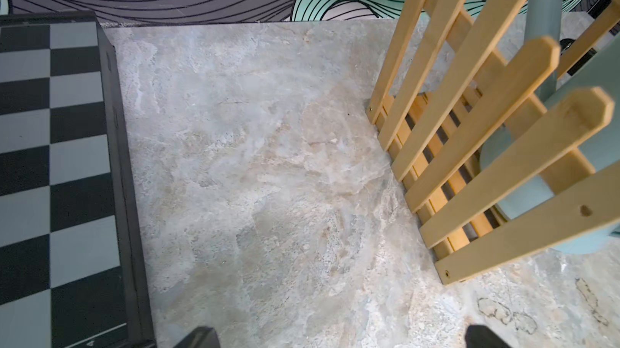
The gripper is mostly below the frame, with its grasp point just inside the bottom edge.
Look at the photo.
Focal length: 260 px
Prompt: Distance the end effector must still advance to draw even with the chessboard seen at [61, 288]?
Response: 53 mm.

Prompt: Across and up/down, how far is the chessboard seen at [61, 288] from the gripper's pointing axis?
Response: Left 171 mm, down 31 mm.

